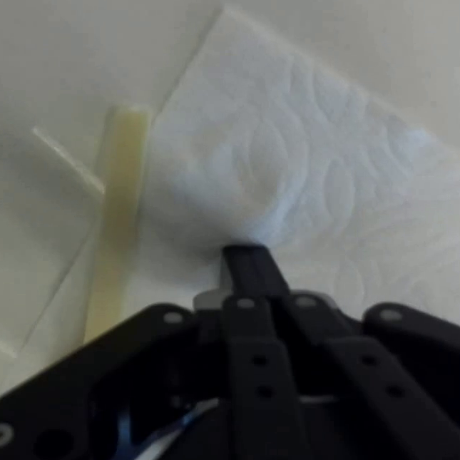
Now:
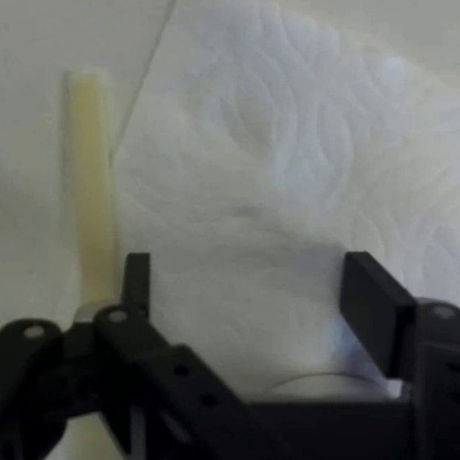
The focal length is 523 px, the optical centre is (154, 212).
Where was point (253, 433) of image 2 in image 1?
on the gripper
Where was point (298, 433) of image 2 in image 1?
on the gripper
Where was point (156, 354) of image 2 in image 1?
on the gripper
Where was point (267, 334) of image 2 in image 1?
out of view
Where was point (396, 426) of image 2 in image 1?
on the gripper
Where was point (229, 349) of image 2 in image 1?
out of view
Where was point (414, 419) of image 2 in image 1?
on the gripper
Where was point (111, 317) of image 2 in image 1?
on the gripper
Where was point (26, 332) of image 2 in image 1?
on the gripper
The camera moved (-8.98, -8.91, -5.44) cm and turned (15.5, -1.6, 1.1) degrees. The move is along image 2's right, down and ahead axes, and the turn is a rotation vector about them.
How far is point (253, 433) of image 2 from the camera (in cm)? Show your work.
Same point in image 1: it moves with the camera, so can't triangulate
Depth by eye ≈ 7.7 cm
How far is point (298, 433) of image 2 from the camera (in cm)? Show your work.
Same point in image 1: it moves with the camera, so can't triangulate
Depth by eye ≈ 8.7 cm
